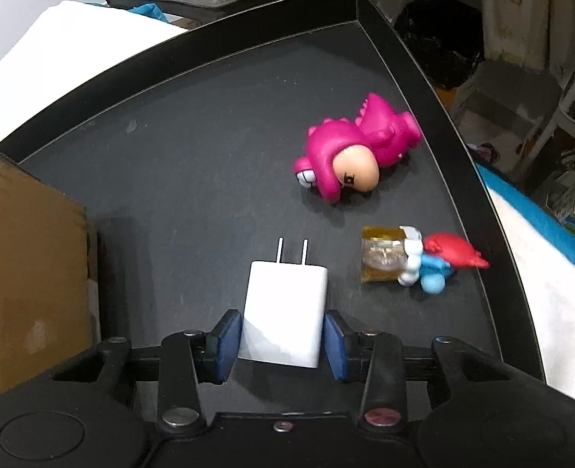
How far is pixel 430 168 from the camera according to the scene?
170 millimetres

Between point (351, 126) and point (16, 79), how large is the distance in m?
0.466

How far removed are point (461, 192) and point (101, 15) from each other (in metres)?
0.433

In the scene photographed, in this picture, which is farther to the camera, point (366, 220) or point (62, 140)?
point (62, 140)

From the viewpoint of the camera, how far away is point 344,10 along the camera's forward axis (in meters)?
0.201

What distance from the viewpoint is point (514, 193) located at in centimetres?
16.7

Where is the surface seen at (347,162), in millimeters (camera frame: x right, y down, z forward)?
(26, -32, 149)

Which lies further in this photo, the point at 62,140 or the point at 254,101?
the point at 62,140

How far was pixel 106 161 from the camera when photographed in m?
0.213

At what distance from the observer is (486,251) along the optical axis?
5.55 inches

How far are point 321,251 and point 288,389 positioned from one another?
2.69 inches

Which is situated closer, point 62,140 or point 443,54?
point 62,140

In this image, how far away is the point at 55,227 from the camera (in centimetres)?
14.4

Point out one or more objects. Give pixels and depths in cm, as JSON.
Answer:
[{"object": "tray floor", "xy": [190, 151], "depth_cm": 20.0}, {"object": "pink dinosaur figurine", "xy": [354, 151], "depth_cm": 14.8}, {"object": "small red-and-blue figurine", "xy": [426, 258], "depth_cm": 13.3}, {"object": "white charger plug", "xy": [285, 304], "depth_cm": 12.9}]

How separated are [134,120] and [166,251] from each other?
0.106 metres

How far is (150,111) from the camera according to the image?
0.715ft

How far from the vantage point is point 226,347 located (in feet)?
0.340

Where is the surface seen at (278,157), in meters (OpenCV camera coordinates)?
(-0.005, -0.042, 0.188)
